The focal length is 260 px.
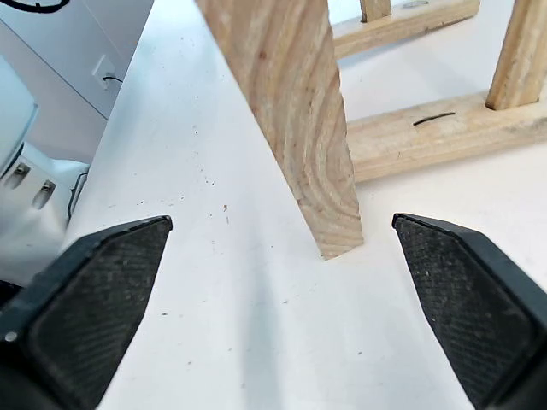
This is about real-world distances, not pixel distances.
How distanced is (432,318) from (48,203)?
28.1cm

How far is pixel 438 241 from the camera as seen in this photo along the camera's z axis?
73mm

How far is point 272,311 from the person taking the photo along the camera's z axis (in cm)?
13.6

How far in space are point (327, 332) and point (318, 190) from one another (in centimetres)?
7.1

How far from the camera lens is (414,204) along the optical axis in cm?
14.8

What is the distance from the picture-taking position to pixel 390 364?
4.34 inches

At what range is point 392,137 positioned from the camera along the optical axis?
15.2 cm

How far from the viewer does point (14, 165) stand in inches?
7.62

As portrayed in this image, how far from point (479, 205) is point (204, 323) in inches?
6.32

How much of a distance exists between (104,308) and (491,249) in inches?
3.71

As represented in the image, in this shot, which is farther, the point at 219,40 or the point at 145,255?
the point at 145,255

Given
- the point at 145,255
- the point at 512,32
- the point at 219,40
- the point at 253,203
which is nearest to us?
the point at 219,40

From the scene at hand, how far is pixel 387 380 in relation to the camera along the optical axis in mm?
107

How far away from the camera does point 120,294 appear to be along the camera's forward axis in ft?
0.227

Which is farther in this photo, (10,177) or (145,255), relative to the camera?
(10,177)

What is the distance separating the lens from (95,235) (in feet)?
0.222

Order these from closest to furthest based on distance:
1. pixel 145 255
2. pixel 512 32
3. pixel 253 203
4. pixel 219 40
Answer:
pixel 219 40 → pixel 145 255 → pixel 512 32 → pixel 253 203

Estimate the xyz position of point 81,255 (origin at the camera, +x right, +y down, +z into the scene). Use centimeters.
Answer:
(-4.5, 0.9, 6.0)

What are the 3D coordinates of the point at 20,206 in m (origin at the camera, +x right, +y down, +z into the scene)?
(-0.202, -0.007, 0.202)

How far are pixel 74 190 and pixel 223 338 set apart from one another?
0.213 metres

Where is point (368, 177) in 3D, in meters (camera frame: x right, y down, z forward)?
(0.054, -0.023, 0.154)

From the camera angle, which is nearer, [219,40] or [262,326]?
[219,40]

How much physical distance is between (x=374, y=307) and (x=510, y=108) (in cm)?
13.3
